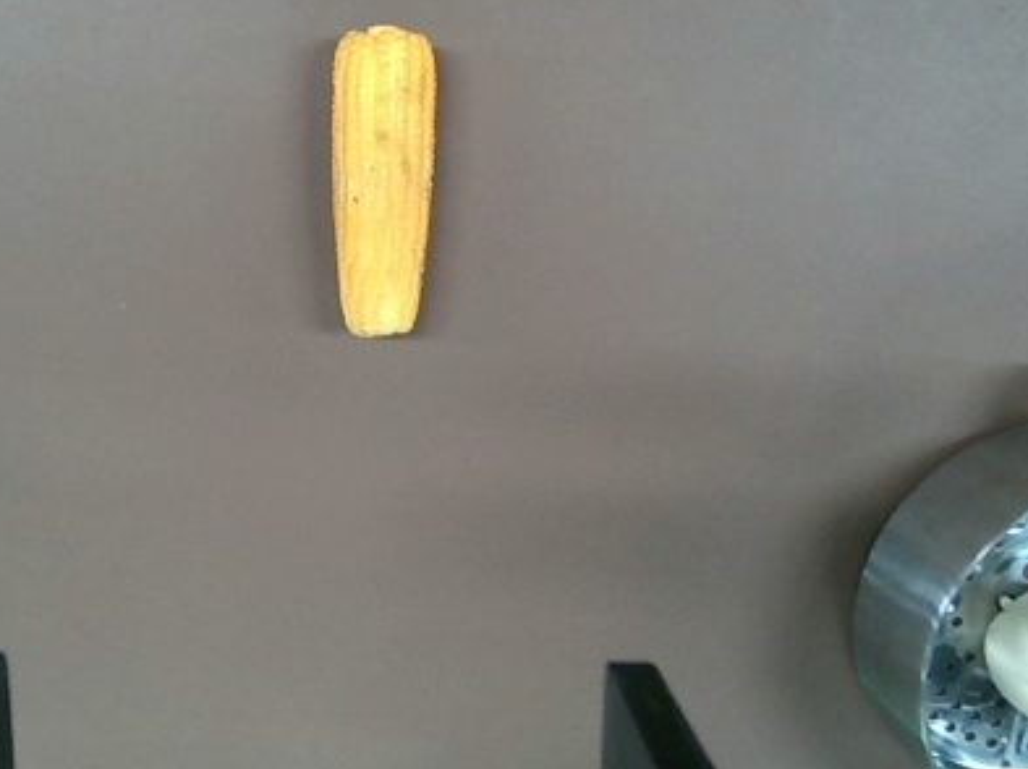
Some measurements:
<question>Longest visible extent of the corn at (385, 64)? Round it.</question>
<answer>About 15 cm</answer>
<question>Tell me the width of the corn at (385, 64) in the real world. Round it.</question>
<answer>About 5 cm</answer>
